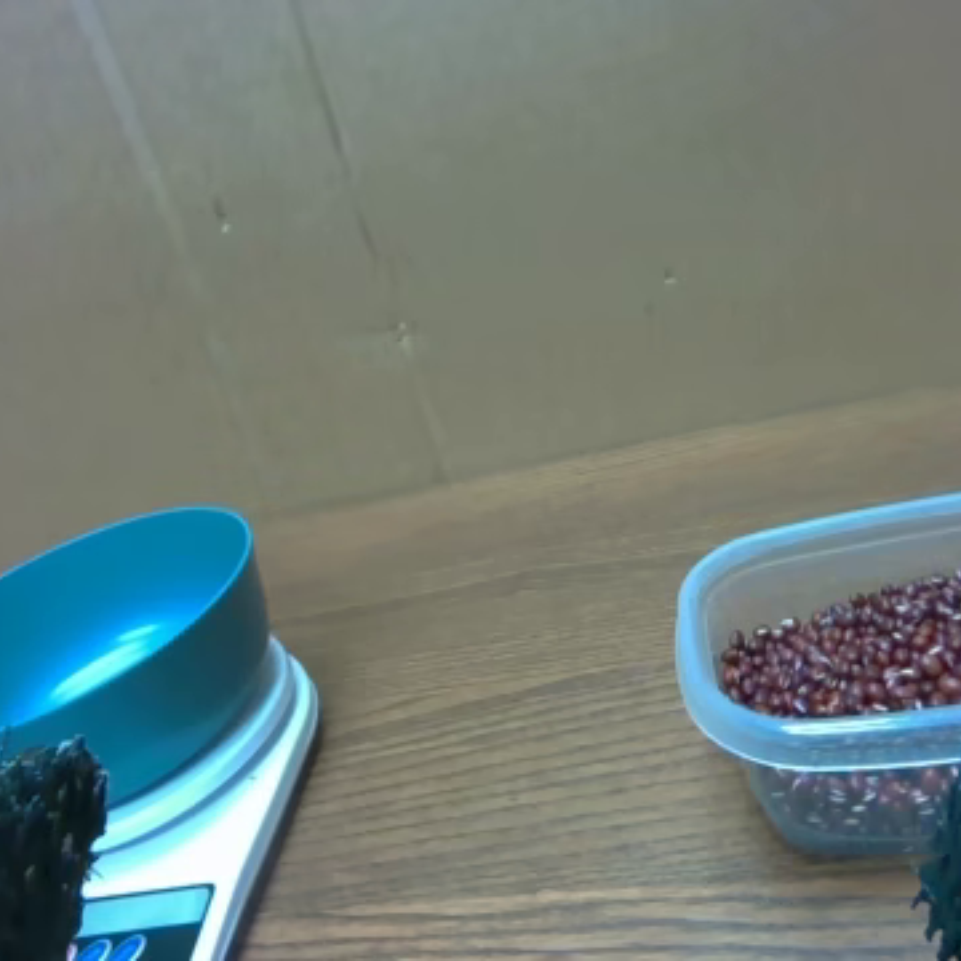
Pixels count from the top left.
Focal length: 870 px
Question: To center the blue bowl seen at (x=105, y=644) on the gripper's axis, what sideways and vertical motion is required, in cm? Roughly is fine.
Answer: Left: 22 cm; down: 19 cm.

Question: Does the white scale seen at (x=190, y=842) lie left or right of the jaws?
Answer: Left.

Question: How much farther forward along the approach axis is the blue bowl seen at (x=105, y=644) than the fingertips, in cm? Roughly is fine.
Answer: 30 cm.

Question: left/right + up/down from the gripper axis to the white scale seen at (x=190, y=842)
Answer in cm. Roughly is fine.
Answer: Left: 14 cm; down: 21 cm.

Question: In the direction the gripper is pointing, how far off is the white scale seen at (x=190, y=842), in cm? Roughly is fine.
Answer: 18 cm.

